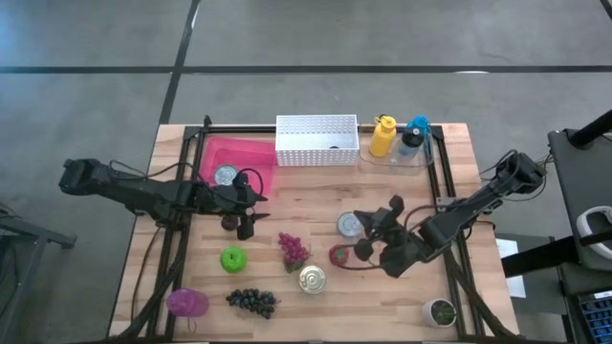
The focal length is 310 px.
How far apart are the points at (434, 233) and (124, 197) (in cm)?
78.1
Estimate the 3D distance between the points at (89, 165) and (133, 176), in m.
0.12
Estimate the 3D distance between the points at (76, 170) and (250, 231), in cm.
43.7
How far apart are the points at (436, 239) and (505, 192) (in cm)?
17.2
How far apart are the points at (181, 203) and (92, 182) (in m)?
0.20
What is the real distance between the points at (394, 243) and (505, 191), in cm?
26.2
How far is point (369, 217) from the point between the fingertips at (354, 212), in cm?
5.1
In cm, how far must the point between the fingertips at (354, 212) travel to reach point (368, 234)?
8.3
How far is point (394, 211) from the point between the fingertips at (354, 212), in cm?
10.9
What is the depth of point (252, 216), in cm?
84.8
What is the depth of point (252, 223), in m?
0.84
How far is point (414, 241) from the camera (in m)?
0.68
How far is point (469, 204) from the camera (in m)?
0.66
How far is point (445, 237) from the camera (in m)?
0.66
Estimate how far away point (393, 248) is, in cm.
66.8
